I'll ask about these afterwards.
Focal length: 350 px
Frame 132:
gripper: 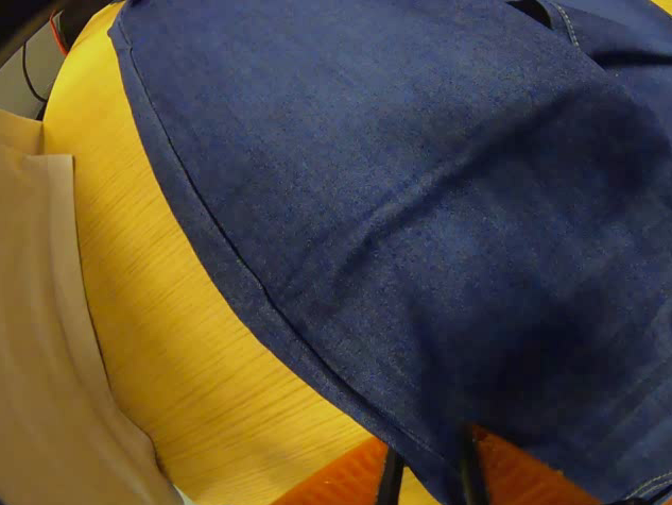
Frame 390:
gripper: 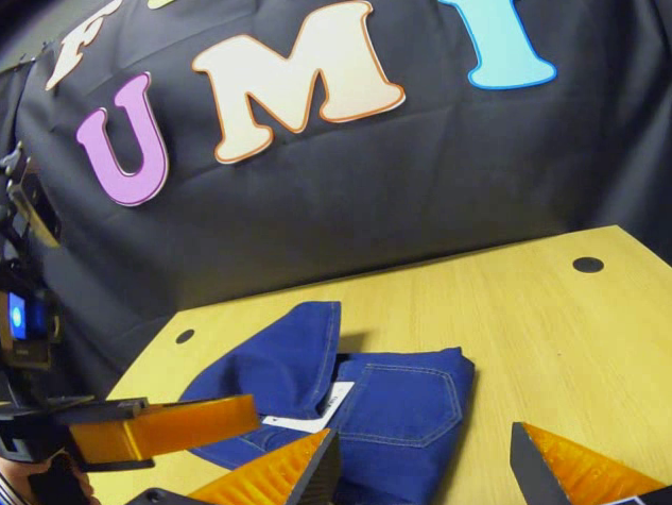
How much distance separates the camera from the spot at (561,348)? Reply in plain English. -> Judging by eye, the spot at (561,348) is 0.336 metres from the camera.
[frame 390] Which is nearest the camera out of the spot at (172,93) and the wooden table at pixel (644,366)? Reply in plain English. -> In the comparison between the spot at (172,93) and the wooden table at pixel (644,366), the closer to the camera is the wooden table at pixel (644,366).
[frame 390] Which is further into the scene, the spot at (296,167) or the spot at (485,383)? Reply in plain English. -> Of the spot at (296,167) and the spot at (485,383), the one farther from the camera is the spot at (296,167).
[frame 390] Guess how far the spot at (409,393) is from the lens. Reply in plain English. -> From where the picture was taken, the spot at (409,393) is about 0.325 metres away.
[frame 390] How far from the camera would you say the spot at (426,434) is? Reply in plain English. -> In camera coordinates, the spot at (426,434) has a depth of 0.273 metres.
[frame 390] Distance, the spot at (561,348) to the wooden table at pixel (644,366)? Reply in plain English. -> The real-world distance between the spot at (561,348) and the wooden table at pixel (644,366) is approximately 0.114 metres.
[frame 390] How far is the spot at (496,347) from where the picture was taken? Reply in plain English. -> The camera's distance to the spot at (496,347) comes out to 0.390 metres.
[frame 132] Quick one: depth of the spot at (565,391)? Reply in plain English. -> The distance from the camera to the spot at (565,391) is 0.084 metres.
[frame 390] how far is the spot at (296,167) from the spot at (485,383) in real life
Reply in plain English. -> The straight-line distance between the spot at (485,383) and the spot at (296,167) is 0.542 metres.
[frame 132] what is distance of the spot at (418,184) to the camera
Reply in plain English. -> The spot at (418,184) has a depth from the camera of 0.097 metres.
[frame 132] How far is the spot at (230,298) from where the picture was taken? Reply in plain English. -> The spot at (230,298) sits 0.107 metres from the camera.
